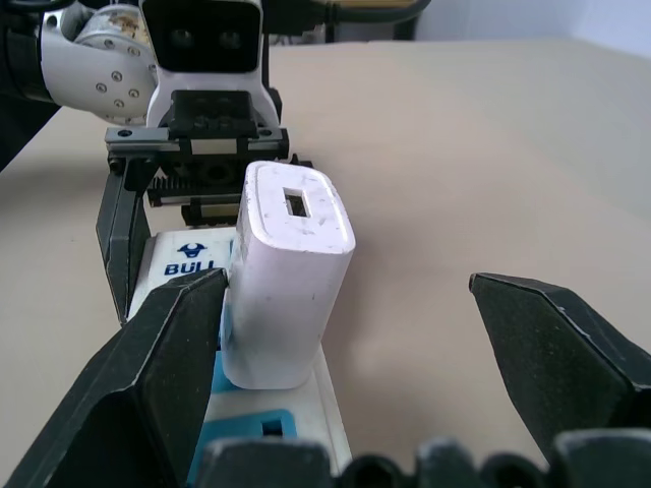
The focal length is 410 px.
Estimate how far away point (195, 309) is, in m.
0.08
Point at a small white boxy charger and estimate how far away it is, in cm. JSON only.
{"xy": [295, 241], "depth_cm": 8.5}
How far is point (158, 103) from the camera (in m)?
0.17
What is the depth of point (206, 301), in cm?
9.2
